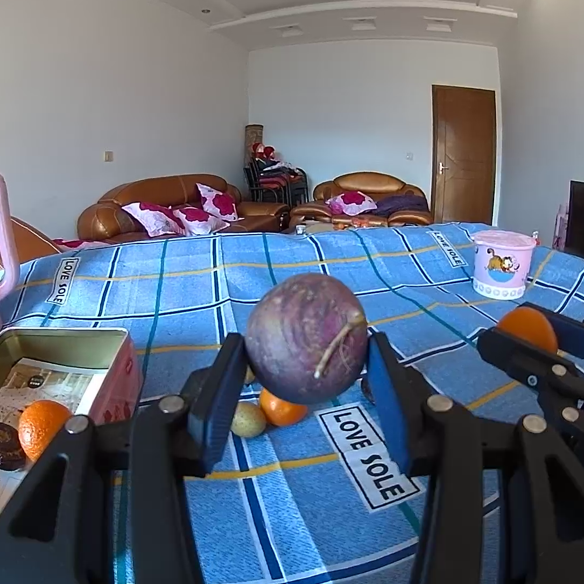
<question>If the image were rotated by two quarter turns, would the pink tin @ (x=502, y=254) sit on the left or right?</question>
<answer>left</answer>
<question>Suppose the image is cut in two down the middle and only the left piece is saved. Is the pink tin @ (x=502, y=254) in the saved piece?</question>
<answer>no</answer>
